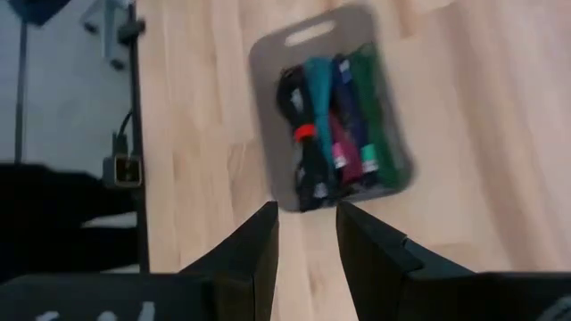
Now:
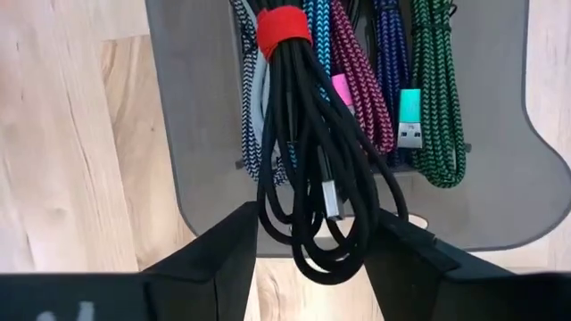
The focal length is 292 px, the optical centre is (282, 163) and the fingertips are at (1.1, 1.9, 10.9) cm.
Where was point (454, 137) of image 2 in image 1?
[391, 162]
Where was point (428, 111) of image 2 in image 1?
[377, 152]
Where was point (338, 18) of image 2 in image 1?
[334, 125]
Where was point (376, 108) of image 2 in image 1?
[352, 154]
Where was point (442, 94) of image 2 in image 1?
[382, 145]
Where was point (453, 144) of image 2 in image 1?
[391, 165]
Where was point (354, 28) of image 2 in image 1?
[345, 126]
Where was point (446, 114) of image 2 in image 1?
[385, 152]
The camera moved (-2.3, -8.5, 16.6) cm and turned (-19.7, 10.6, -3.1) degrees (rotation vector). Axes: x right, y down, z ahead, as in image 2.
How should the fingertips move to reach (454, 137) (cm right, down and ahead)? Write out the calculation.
Same point in image 1: (391, 162)
Lens distortion: small
Without the rotation = (391, 162) rotated by (19.7, -10.6, 3.1) degrees = (339, 65)
Parallax in x = 339 - 454 = -115 px
Pixels from centre = 339 - 282 = 57 px
Depth = (focal length * move right - pixels from centre * move ahead) / parallax = (292 * (-2.3) - 57 * 16.6) / (-115) = (-671.6 - 946.2) / (-115) = -1617.8 / (-115) = 14.1 cm
Right of the camera = (x - centre x) * depth / focal length = (454 - 282) * 14.1 / 292 = 8.3 cm
Down from the camera = (y - centre y) * depth / focal length = (137 - 163) * 14.1 / 292 = -1.3 cm
From the fingertips = (right, down, depth) - fingertips = (8.3, -1.3, 14.1) - (1.1, 1.9, 10.9) = (7.2, -3.2, 3.2) cm
Is that point where the fingertips would close? no
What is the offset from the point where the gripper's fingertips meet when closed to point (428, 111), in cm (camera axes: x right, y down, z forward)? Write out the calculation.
Same point in image 1: (377, 152)
Lens distortion: small
Without the rotation = (377, 152) rotated by (19.7, -10.6, 3.1) degrees = (327, 53)
Parallax in x = 327 - 428 = -101 px
Pixels from centre = 327 - 282 = 45 px
Depth = (focal length * move right - pixels from centre * move ahead) / parallax = (292 * (-2.3) - 45 * 16.6) / (-101) = (-671.6 - 747) / (-101) = -1418.6 / (-101) = 14.0 cm
Right of the camera = (x - centre x) * depth / focal length = (428 - 282) * 14.0 / 292 = 7.0 cm
Down from the camera = (y - centre y) * depth / focal length = (111 - 163) * 14.0 / 292 = -2.5 cm
From the fingertips = (right, down, depth) - fingertips = (7.0, -2.5, 14.0) - (1.1, 1.9, 10.9) = (5.9, -4.4, 3.1) cm
Is that point where the fingertips would close? no
